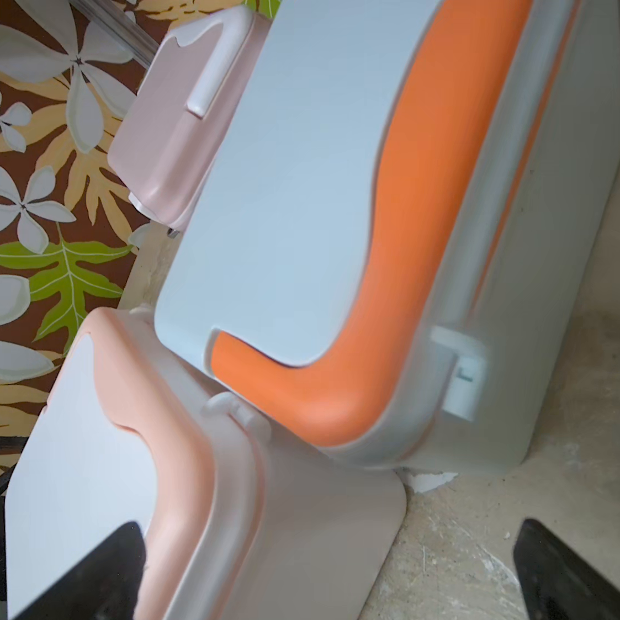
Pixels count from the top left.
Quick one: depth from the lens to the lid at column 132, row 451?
about 16.8 cm

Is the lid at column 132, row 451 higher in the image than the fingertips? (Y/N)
Y

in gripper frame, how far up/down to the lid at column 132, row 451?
3.3 cm down

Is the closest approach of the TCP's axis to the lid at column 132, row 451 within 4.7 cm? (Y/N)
N

